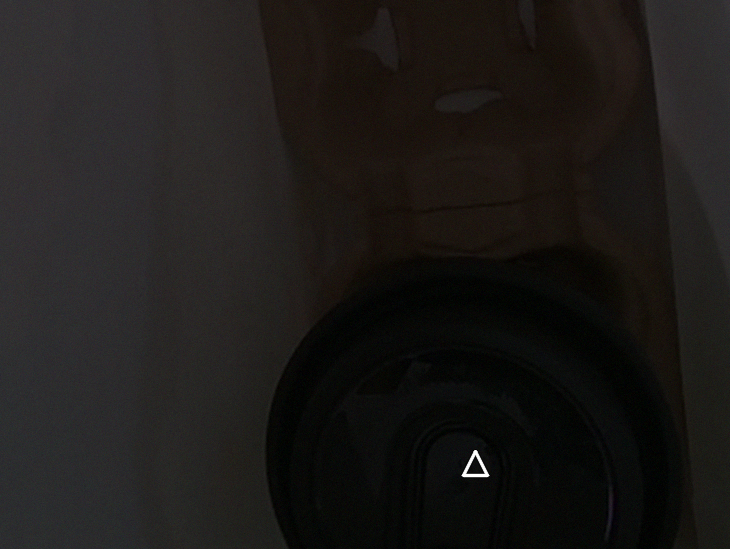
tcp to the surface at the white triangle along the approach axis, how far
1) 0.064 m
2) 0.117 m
1
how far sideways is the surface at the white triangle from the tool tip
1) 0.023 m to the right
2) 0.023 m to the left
1
